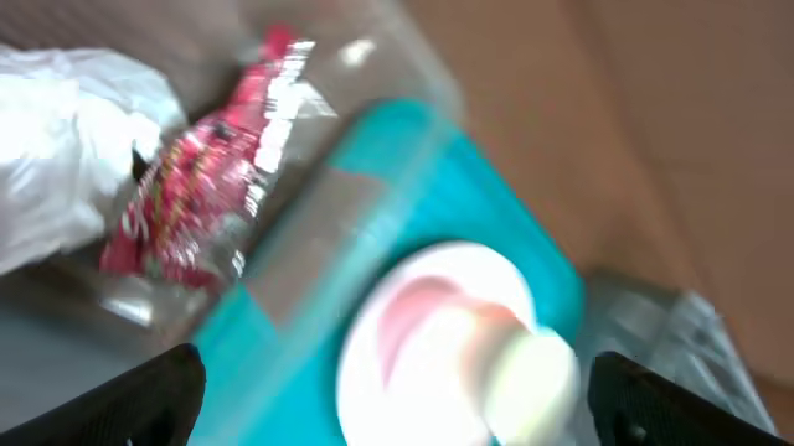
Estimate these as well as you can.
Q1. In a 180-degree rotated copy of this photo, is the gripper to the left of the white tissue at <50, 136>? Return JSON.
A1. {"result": "yes"}

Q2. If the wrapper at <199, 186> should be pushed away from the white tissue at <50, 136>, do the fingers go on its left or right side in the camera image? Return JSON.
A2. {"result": "left"}

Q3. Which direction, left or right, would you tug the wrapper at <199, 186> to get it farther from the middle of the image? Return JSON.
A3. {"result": "left"}

